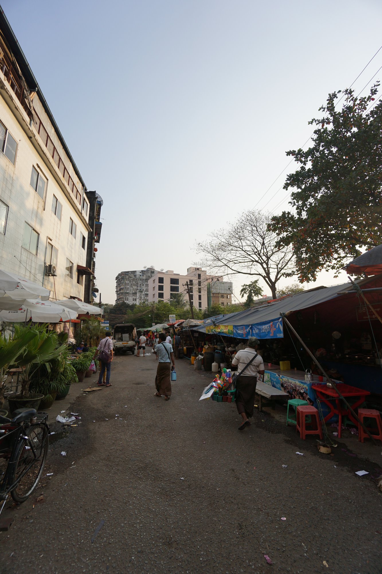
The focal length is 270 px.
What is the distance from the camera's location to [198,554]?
2482mm

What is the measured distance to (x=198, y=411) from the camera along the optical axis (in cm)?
707

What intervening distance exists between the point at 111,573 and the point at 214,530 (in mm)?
1036

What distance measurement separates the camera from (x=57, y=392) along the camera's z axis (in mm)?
7473

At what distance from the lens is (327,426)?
582 centimetres

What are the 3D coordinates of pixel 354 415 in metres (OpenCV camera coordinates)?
(2.80, 2.20, 4.69)

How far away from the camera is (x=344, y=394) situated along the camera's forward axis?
520 centimetres

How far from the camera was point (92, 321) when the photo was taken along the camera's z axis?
17.5m

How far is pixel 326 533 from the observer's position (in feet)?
9.00

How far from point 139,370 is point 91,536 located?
1187cm

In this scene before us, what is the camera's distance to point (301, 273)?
12688 millimetres

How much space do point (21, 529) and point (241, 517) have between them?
2.28 meters

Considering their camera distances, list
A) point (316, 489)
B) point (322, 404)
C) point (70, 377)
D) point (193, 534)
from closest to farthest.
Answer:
point (193, 534) → point (316, 489) → point (322, 404) → point (70, 377)

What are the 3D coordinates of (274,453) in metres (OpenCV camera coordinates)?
(1.40, 2.77, 4.57)

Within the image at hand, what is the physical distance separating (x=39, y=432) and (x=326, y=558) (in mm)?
3457

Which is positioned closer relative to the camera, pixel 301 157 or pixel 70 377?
pixel 70 377

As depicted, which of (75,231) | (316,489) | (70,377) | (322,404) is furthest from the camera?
(75,231)

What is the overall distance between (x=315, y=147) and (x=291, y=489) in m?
12.3

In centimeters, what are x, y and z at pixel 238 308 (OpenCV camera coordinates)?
(1018, 457, 5859)

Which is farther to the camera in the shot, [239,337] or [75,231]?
[75,231]

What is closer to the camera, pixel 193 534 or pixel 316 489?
pixel 193 534

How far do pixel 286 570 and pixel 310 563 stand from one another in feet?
0.82

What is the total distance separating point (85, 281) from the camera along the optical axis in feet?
102
